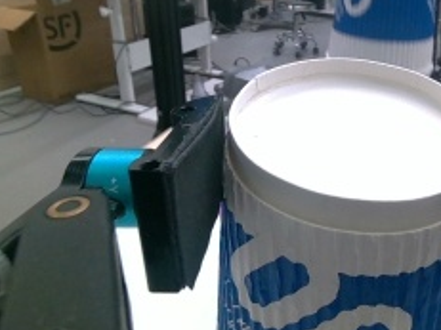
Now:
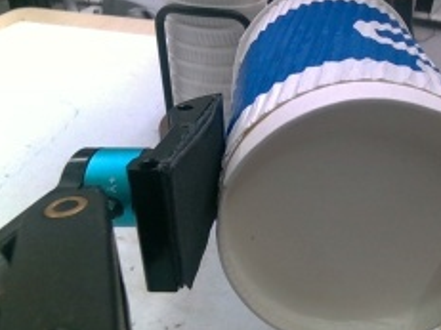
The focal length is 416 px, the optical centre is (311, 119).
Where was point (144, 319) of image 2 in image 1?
out of view
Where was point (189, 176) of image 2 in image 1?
on the gripper
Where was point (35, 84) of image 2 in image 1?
hidden
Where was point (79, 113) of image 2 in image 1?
hidden
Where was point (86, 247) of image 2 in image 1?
on the gripper
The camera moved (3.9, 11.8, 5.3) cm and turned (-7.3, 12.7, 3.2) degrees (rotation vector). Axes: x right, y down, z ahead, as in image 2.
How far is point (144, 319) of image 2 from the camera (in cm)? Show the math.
In image 1: out of view, so can't triangulate
Estimated depth ≈ 22.2 cm
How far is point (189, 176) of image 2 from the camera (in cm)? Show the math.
In image 1: it moves with the camera, so can't triangulate
Estimated depth ≈ 7.2 cm
